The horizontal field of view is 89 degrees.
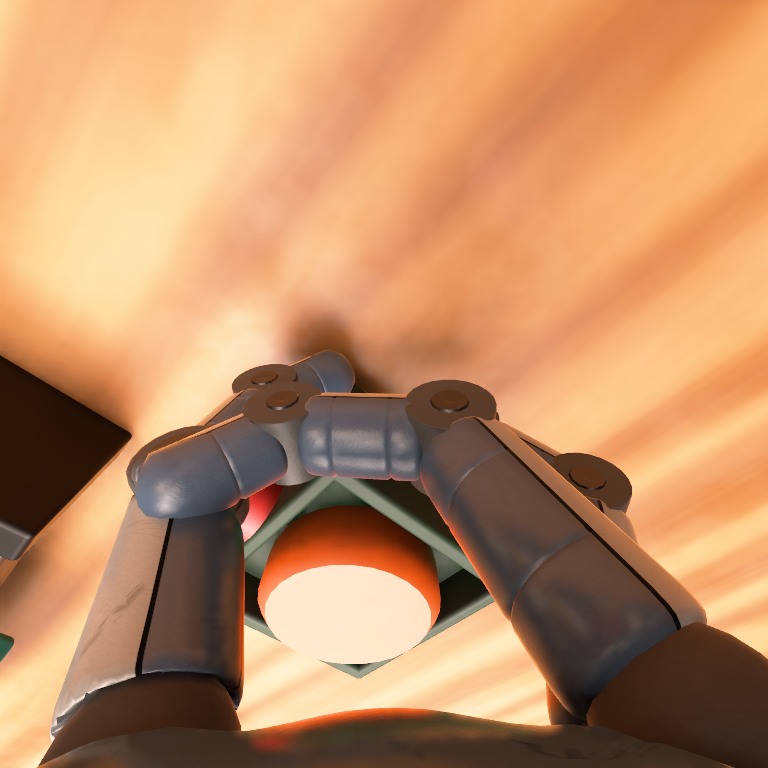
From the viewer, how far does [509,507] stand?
0.052m

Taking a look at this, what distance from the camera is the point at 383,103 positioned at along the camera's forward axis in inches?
3.99

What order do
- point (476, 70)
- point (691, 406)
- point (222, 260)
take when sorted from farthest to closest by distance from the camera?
point (691, 406) → point (222, 260) → point (476, 70)

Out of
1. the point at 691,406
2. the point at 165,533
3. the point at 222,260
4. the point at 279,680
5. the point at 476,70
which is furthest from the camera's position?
the point at 279,680

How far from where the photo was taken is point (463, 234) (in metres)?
0.116

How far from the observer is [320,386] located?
11.6 centimetres

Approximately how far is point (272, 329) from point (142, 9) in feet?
0.274

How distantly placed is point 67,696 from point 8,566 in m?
0.178

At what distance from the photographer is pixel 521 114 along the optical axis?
0.102 m

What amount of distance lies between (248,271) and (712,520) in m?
0.217

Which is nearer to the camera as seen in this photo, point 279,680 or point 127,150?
point 127,150

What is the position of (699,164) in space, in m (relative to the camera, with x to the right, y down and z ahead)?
(0.087, -0.061, 0.107)

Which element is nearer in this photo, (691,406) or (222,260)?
(222,260)

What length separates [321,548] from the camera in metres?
0.129

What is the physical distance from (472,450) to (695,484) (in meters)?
0.157

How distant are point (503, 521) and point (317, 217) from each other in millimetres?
99

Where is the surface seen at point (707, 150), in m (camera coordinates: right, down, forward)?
(0.088, -0.064, 0.106)

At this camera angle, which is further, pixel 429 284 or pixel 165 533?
pixel 429 284

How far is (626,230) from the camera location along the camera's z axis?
11.6 cm

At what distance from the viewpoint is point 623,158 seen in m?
0.107

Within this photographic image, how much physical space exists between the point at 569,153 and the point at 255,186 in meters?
0.088

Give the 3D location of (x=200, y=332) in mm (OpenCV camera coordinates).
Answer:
(-63, -18, 132)

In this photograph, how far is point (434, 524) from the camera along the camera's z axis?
0.131m
